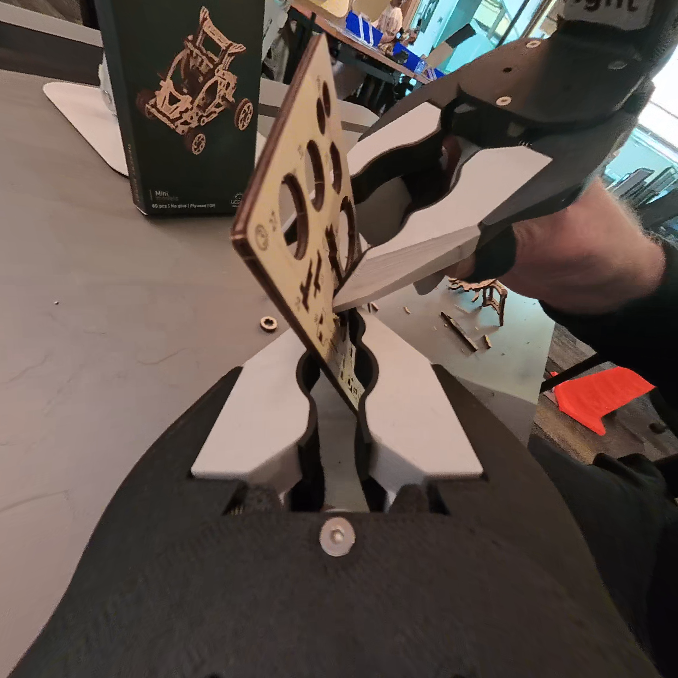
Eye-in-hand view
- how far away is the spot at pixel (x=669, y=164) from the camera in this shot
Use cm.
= 407.0
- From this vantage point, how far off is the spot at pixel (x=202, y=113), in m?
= 0.205
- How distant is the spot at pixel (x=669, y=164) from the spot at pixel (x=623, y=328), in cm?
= 644.7
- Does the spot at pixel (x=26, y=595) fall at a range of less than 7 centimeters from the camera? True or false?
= false
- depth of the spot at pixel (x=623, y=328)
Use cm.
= 20.9
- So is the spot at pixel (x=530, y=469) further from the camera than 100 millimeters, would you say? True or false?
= false
